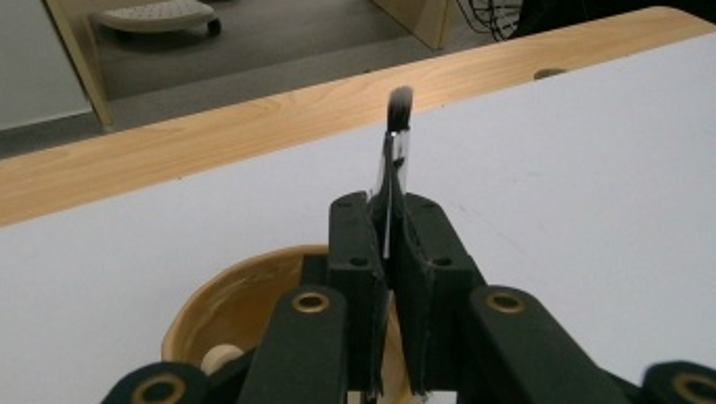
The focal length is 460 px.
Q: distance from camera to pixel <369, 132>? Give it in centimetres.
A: 32.9cm
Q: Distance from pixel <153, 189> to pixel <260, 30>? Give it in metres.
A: 1.627m
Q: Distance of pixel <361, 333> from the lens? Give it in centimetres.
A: 8.1cm
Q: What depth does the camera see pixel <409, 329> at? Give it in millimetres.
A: 87mm
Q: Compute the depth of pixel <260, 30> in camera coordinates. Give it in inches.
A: 68.8in
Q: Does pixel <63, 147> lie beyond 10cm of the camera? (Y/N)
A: Y
